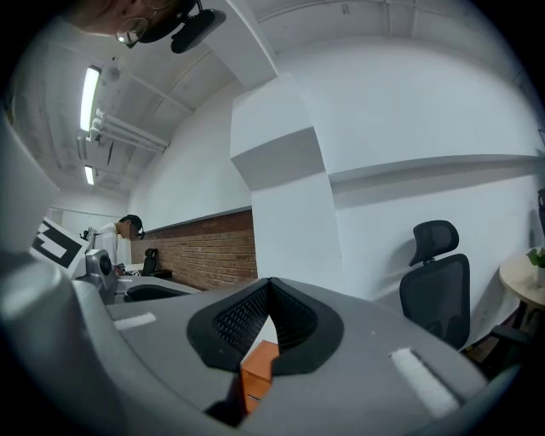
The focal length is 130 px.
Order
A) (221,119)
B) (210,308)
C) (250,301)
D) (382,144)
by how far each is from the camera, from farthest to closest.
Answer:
(221,119)
(382,144)
(250,301)
(210,308)

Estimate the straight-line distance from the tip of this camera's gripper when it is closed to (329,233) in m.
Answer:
0.481

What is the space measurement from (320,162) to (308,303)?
57.7cm

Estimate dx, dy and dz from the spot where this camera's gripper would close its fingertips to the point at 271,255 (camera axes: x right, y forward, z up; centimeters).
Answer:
(0.2, 51.7, -14.6)

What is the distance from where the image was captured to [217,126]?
108.0 cm

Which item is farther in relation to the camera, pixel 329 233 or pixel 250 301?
pixel 329 233

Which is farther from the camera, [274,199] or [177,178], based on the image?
[177,178]

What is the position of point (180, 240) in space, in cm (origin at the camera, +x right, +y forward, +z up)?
(-109.9, 134.7, -30.8)

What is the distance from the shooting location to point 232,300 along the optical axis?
6.8cm

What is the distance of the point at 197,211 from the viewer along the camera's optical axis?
1016 millimetres

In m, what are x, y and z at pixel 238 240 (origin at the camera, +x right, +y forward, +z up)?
(-0.266, 0.970, -0.199)

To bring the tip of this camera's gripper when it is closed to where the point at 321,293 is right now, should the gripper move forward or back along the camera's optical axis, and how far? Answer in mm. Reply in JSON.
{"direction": "back", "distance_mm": 33}

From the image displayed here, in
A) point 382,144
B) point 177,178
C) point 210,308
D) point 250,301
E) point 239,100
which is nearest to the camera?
point 210,308

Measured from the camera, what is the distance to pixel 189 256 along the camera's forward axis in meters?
1.244

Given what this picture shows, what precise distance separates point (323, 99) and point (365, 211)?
731 mm

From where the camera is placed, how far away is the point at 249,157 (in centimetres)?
57.3

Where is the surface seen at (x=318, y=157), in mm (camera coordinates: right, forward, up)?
(202, 512, 251)

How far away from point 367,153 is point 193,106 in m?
2.286

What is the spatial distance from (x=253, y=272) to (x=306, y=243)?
20.90 inches

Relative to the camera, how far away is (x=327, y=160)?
0.569 m

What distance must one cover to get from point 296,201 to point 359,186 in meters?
0.393

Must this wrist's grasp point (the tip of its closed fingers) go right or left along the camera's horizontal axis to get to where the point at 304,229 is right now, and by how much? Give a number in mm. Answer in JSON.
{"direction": "right", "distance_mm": 152}

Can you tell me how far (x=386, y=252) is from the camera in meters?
0.540

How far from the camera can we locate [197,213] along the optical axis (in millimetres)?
1013

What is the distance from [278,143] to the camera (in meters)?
0.507

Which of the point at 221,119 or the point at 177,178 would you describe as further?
the point at 177,178

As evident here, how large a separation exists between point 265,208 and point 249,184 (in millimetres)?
162
